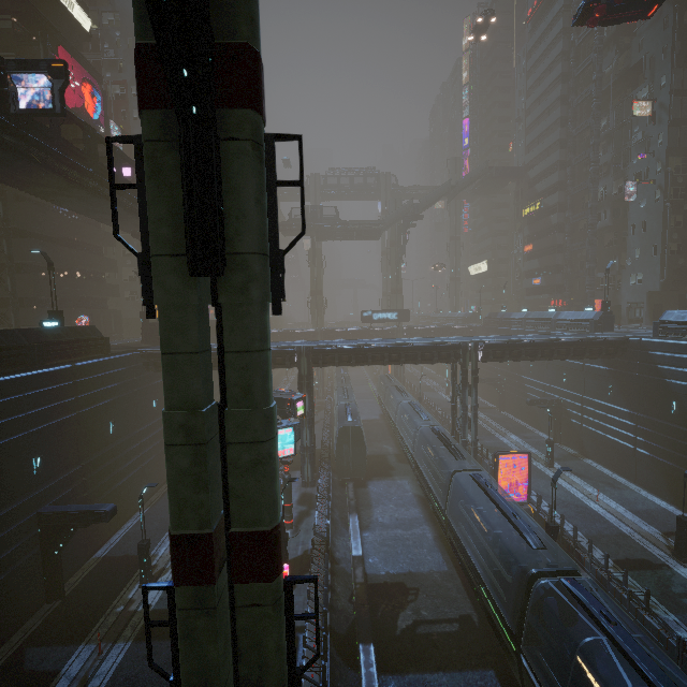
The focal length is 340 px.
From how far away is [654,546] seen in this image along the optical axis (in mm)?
20719

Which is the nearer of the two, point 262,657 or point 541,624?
point 262,657

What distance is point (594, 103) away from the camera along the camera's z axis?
44.5 metres

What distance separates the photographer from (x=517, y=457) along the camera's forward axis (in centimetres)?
3362

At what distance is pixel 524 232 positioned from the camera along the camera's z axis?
59875 millimetres

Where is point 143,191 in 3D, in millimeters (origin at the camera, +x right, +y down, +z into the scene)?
(-3791, -2876, 6504)

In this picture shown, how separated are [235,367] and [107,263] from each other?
1684 inches

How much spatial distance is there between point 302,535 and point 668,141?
53.3 metres

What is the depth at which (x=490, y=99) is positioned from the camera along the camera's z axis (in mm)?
75375

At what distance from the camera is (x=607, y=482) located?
1120 inches

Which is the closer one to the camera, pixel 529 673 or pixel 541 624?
pixel 529 673

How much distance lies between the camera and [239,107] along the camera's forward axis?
20.1 feet

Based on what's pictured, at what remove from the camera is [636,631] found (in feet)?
50.3

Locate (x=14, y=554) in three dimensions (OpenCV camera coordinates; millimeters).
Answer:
(-15340, 9835, 16016)

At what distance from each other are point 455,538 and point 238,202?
20.6 m

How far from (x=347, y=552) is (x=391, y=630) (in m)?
5.88

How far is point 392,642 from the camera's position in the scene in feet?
53.3

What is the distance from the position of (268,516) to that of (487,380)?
47012 mm

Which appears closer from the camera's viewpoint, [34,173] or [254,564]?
[254,564]

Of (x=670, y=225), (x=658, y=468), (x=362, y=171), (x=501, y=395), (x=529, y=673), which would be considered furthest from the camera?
(x=362, y=171)

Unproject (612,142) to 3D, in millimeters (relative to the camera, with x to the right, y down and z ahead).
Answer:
(34713, -25983, 44344)

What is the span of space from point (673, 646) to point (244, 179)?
904 inches

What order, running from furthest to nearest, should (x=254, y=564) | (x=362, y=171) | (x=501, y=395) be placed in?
(x=362, y=171) > (x=501, y=395) > (x=254, y=564)
